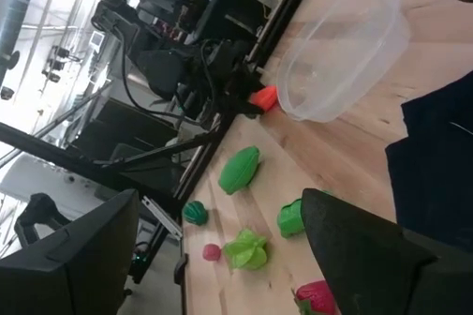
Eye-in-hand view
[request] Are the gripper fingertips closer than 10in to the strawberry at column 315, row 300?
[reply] Yes
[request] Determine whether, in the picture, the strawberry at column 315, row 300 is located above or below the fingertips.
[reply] Below
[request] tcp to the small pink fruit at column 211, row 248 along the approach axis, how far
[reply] 31.3cm
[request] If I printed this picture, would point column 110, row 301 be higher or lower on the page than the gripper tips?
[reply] Lower
